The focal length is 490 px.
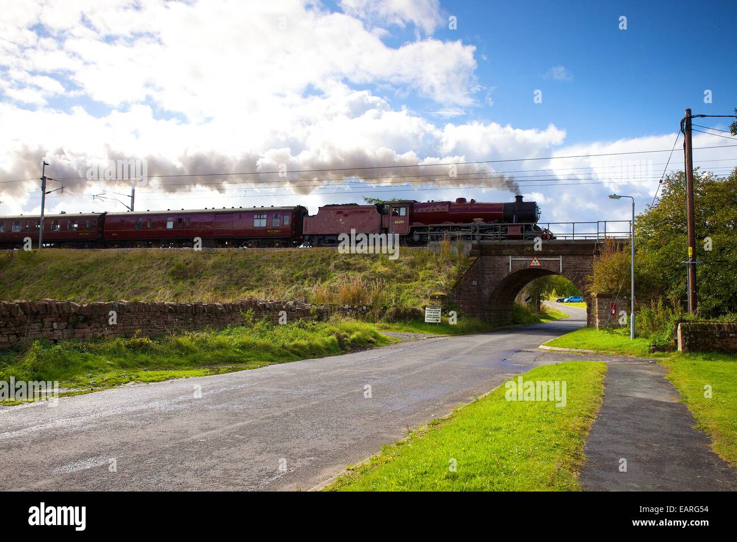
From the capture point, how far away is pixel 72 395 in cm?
958

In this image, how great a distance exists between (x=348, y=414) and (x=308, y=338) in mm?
10473

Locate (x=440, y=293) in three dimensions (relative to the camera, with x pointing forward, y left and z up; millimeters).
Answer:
(31344, -4581, -1419)

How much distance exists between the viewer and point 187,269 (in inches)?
1547

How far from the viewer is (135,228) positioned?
44562 mm

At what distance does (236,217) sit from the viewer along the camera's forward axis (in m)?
42.0

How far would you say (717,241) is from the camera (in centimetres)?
2059

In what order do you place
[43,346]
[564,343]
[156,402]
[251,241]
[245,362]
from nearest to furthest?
[156,402]
[43,346]
[245,362]
[564,343]
[251,241]

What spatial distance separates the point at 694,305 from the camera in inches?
720

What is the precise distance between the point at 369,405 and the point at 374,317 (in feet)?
65.7

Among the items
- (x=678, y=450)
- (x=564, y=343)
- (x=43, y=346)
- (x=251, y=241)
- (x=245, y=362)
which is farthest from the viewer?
(x=251, y=241)

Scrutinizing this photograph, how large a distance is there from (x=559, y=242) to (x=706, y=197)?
9860 millimetres

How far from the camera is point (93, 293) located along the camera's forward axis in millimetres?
37594

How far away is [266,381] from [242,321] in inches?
329

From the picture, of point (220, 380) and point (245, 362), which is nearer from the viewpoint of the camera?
point (220, 380)

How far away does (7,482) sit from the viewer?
4.94 metres

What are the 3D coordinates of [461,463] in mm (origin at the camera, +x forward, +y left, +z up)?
(5121, -960, -1993)

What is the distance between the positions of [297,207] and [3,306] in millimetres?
30517

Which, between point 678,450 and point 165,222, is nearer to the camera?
point 678,450

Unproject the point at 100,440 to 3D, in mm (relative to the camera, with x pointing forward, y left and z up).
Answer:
(6527, 3543, -2234)

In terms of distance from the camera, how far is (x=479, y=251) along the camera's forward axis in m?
34.8

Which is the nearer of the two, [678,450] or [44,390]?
[678,450]

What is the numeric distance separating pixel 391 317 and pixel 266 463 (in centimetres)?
2379
